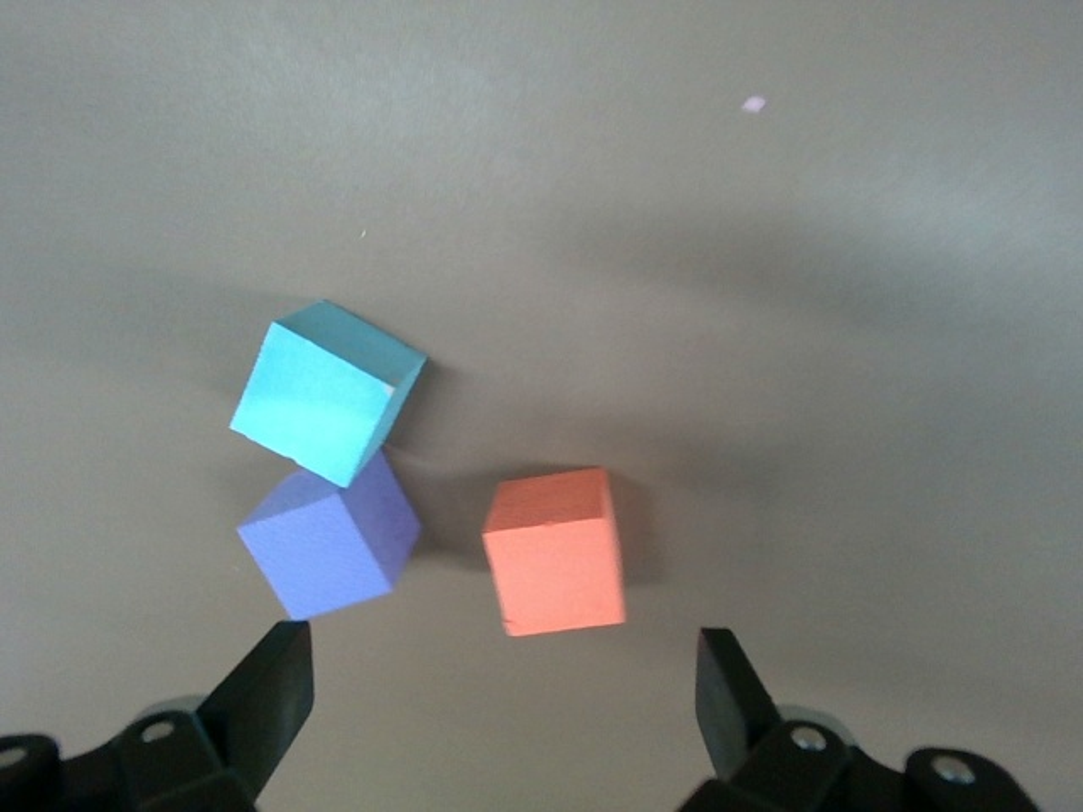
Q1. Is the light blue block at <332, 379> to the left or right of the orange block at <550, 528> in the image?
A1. Left.

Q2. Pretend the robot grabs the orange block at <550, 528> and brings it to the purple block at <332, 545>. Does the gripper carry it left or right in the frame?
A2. Left.

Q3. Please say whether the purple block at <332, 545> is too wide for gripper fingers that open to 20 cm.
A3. No.

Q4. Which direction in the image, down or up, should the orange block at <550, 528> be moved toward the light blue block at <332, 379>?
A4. Up.

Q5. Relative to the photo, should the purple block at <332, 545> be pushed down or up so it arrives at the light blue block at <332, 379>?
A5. Up.

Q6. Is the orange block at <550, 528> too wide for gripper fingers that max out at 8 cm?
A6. No.

